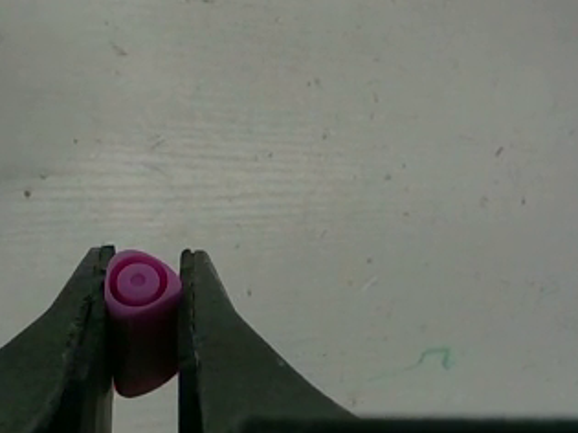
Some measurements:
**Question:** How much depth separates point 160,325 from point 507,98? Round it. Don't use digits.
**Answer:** fourteen centimetres

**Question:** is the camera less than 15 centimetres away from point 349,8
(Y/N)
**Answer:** N

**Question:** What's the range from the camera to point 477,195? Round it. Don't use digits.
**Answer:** twenty-seven centimetres

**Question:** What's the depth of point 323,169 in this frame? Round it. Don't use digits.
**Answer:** twenty-four centimetres

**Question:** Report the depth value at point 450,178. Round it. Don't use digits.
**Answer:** twenty-six centimetres

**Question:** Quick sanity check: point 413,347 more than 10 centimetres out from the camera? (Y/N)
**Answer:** Y

